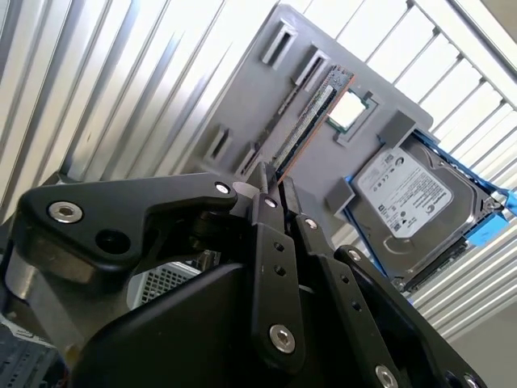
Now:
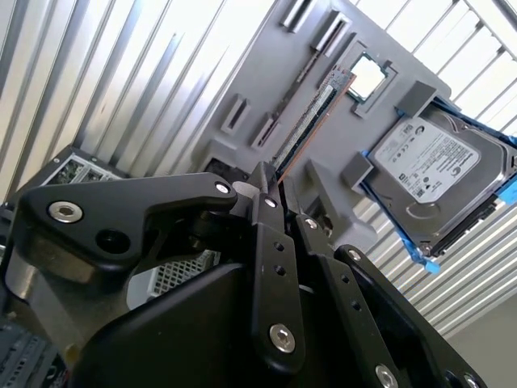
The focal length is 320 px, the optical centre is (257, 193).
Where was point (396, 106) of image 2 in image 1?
[378, 134]
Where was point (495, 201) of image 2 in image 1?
[466, 242]
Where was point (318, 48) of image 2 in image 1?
[298, 83]
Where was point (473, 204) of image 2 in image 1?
[445, 244]
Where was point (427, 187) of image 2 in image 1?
[404, 221]
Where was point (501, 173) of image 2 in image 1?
[471, 215]
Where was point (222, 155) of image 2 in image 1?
hidden
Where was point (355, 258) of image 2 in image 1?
on the gripper
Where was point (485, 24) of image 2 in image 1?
[465, 56]
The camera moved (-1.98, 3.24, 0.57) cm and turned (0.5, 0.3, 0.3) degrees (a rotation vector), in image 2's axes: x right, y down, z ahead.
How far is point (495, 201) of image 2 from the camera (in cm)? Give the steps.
Same point in image 1: (466, 242)
Lens distortion: small
Without the rotation = (466, 242) rotated by (-0.5, -0.3, -0.3) degrees = (464, 244)
Shift in y = 244 − 201 = 43 px
Pixels from centre = 244 − 193 = 51 px
Depth = (focal length × move down − pixels from centre × move ahead) ÷ shift = (320 × 3.24 − 51 × 0.57) ÷ 43 = (1036.8 − 29.07) ÷ 43 = 1007.73 ÷ 43 = 23.4 cm
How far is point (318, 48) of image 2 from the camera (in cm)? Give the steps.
Same point in image 1: (298, 83)
Lens distortion: small
Without the rotation = (298, 83) rotated by (-0.5, -0.3, -0.3) degrees = (296, 86)
Shift in y = 86 − 48 = 38 px
Pixels from centre = 86 − 193 = -107 px
Depth = (focal length × move down − pixels from centre × move ahead) ÷ shift = (320 × 3.24 − (-107) × 0.57) ÷ 38 = (1036.8 − (-60.99)) ÷ 38 = 1097.79 ÷ 38 = 28.9 cm
